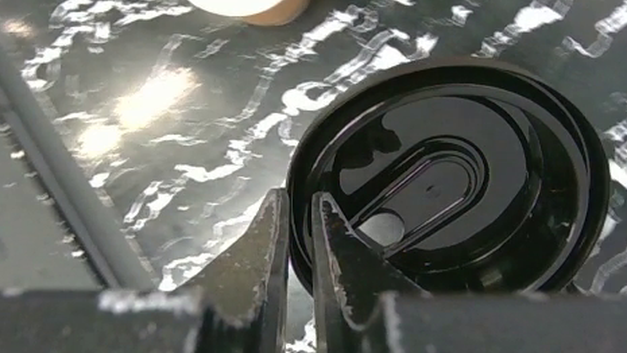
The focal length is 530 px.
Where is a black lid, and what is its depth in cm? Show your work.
Pixel: (465, 155)
Opposite edges: (289, 178), (607, 172)
Span in the image = √((607 - 289)² + (178 - 172)²) = 318 px
Physical span ≈ 9.4 cm
Depth = focal length · physical span / span in the image = 530 · 9.4 / 318 = 15.7 cm
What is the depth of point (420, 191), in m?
0.167
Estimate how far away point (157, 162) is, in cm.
43.1
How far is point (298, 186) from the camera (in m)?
0.151
